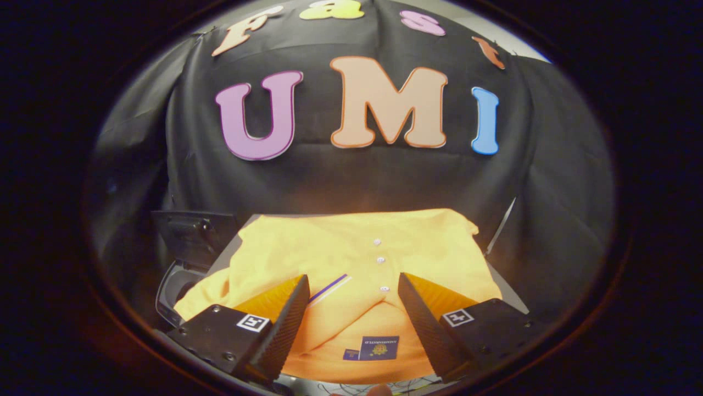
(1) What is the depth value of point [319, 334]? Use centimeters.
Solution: Around 10.6 cm.
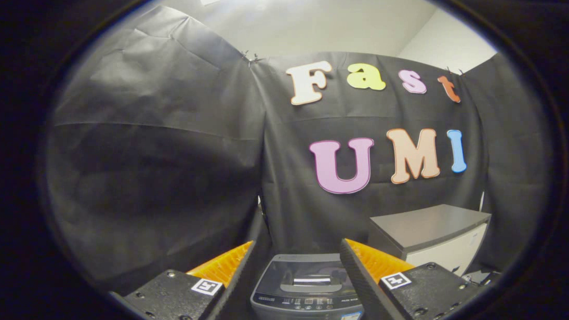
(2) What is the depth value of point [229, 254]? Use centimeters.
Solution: Around 10.7 cm.
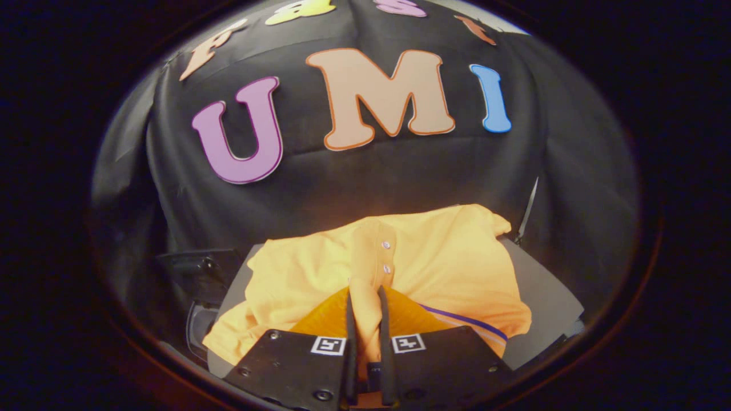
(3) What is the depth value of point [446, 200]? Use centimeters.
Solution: Around 62.9 cm.
